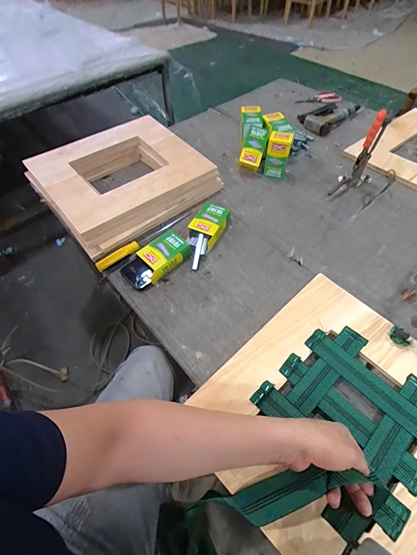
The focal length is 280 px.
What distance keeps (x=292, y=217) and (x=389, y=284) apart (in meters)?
0.292

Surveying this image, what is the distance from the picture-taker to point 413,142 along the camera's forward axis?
952mm

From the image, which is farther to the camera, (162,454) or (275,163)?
(275,163)

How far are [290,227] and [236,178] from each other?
0.835 ft

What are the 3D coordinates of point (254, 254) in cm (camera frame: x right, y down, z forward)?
(11.5, -5.7, 70.2)

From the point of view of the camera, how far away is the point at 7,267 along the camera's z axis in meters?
1.370

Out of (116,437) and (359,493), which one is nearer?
(116,437)

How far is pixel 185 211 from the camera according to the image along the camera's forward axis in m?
0.792

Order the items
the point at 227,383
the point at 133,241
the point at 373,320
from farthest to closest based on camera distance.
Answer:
1. the point at 133,241
2. the point at 373,320
3. the point at 227,383

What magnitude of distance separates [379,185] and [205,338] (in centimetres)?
70.7

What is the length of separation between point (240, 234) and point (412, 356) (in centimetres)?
45.2

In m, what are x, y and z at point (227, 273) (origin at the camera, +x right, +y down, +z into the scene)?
(0.045, -0.009, 0.668)

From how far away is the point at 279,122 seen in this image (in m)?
0.881

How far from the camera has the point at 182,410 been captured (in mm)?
371

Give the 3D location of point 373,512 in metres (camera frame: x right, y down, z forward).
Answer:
(0.226, 0.322, 0.382)

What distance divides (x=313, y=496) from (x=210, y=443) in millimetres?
173

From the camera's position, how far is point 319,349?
1.759 ft

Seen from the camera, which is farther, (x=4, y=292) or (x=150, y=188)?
(x=4, y=292)

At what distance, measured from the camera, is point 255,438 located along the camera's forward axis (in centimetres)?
35.6

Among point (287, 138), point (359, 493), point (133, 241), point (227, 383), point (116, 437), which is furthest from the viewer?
point (287, 138)

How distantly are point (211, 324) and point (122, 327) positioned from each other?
662 mm

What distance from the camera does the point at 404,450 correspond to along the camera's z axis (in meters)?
0.438

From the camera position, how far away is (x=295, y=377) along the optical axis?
1.673ft
